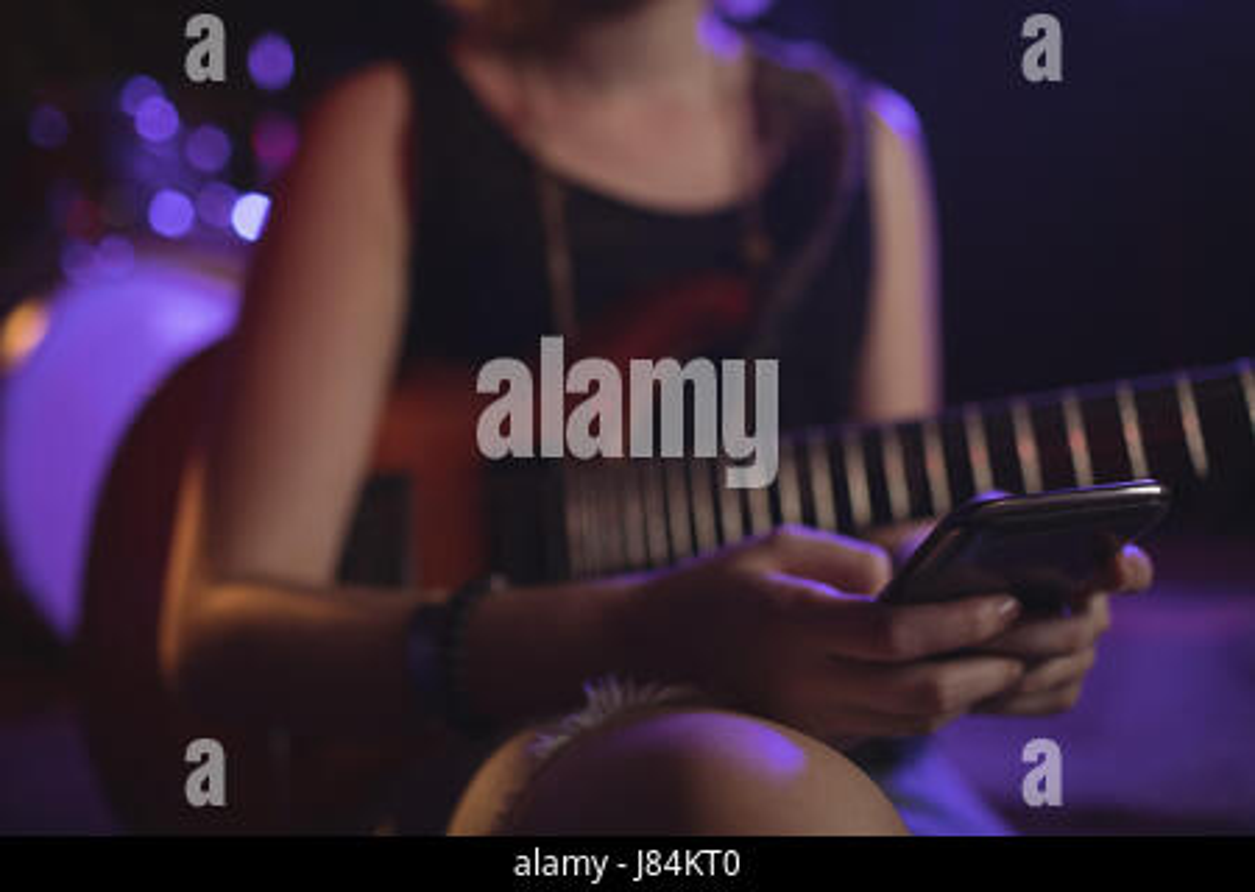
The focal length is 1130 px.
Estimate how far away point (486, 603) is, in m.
0.60
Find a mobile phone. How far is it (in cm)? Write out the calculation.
Location: (1030, 544)
Endpoints: (885, 589), (1169, 500)
Apparent span = sqrt((1169 - 885)^2 + (589 - 500)^2) = 298 px
Physical span ≈ 11.2 cm
Distance = focal length * physical span / apparent span = 1130 * 11.2 / 298 = 42.5 cm
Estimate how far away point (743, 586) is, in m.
0.49
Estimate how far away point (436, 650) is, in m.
0.59
